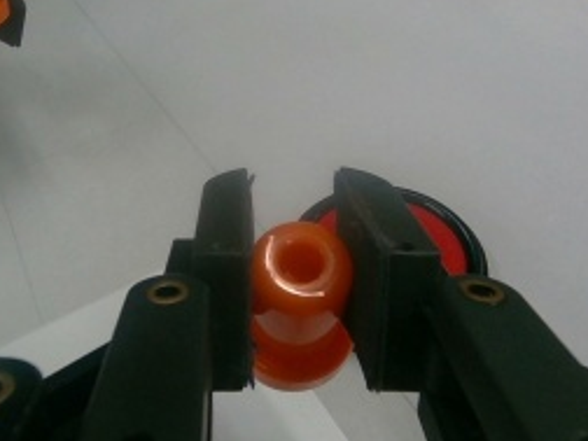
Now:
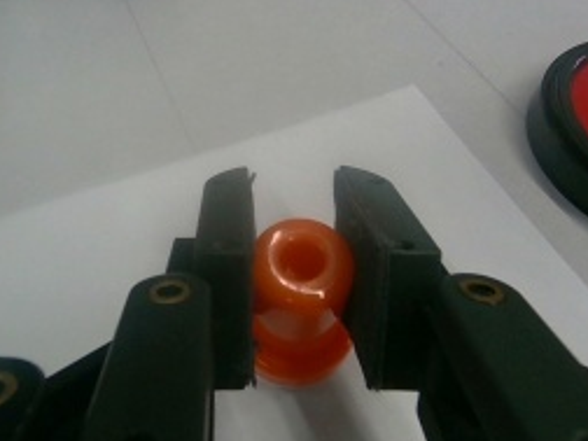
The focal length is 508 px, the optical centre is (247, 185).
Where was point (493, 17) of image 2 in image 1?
[281, 178]
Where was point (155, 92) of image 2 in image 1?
[17, 277]
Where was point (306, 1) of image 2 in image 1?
[142, 183]
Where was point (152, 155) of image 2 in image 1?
[10, 332]
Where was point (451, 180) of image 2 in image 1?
hidden
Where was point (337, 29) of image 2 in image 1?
[162, 204]
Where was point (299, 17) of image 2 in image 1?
[135, 198]
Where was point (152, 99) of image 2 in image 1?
[15, 284]
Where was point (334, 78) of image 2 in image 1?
[155, 246]
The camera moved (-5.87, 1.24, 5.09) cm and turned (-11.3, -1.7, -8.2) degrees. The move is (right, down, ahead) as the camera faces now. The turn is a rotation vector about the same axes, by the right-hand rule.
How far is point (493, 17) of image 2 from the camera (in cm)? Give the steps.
In image 1: (281, 178)
Lens distortion: small
With the camera's turn undone = (281, 178) rotated by (11.3, 1.7, 8.2) degrees = (305, 83)
Parallax in x = 305 - 493 = -188 px
Pixels from centre = 305 - 247 = 58 px
Depth = (focal length * move right - pixels from centre * move ahead) / parallax = (508 * (-5.87) - 58 * 5.09) / (-188) = (-2981.96 - 295.22) / (-188) = -3277.18 / (-188) = 17.4 cm
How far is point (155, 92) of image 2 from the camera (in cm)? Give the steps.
In image 1: (17, 277)
Lens distortion: small
With the camera's turn undone = (17, 277) rotated by (11.3, 1.7, 8.2) degrees = (34, 144)
Parallax in x = 34 - 155 = -121 px
Pixels from centre = 34 - 247 = -213 px
Depth = (focal length * move right - pixels from centre * move ahead) / parallax = (508 * (-5.87) - (-213) * 5.09) / (-121) = (-2981.96 - (-1084.17)) / (-121) = -1897.79 / (-121) = 15.7 cm
